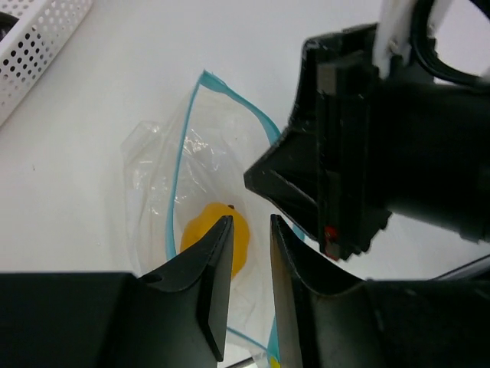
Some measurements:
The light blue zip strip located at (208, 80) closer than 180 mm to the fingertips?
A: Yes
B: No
B

